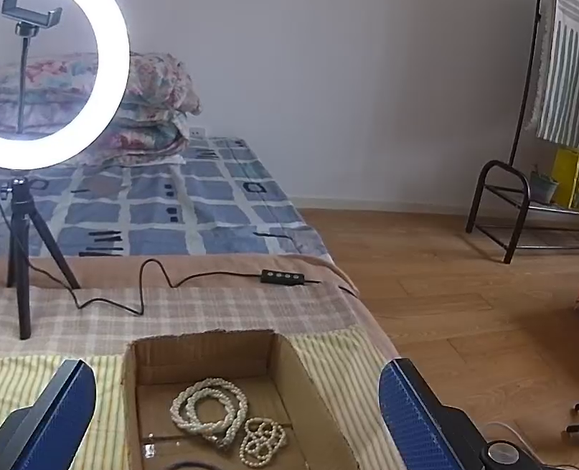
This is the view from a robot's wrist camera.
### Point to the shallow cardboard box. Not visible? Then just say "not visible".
(x=318, y=408)

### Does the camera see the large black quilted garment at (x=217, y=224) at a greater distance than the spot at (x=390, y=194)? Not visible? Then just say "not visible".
not visible

